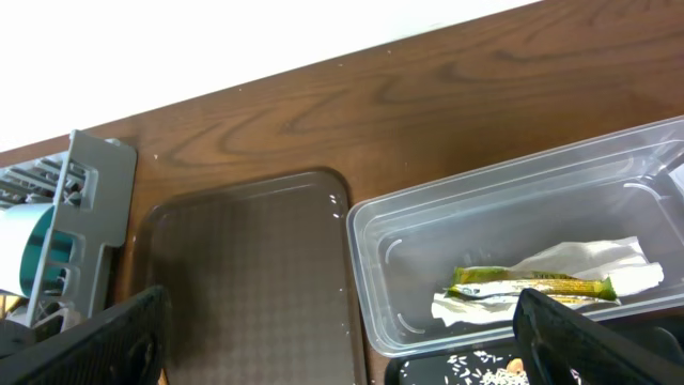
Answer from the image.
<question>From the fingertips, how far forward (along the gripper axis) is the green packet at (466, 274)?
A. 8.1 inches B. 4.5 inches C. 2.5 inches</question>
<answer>A. 8.1 inches</answer>
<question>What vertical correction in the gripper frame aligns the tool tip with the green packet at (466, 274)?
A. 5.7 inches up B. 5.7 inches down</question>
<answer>B. 5.7 inches down</answer>
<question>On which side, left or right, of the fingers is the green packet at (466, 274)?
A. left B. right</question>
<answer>B. right</answer>
